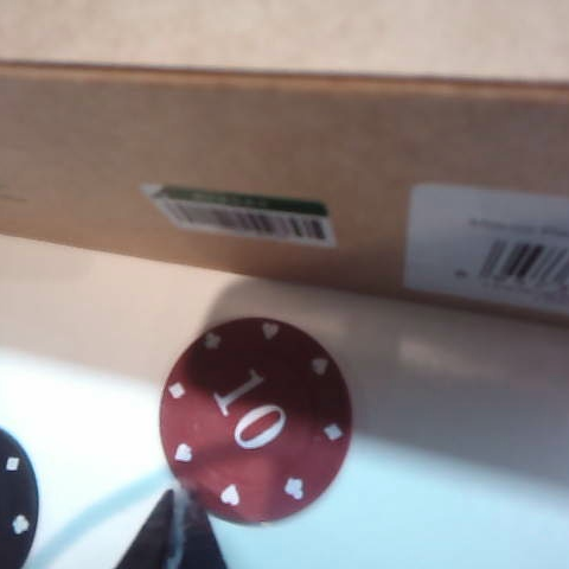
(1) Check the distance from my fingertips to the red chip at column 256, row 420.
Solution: about 2.0 centimetres
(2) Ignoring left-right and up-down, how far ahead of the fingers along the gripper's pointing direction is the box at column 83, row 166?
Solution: about 1.1 centimetres
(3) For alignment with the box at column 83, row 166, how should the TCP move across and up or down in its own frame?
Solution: left by 1.2 centimetres / up by 5.6 centimetres
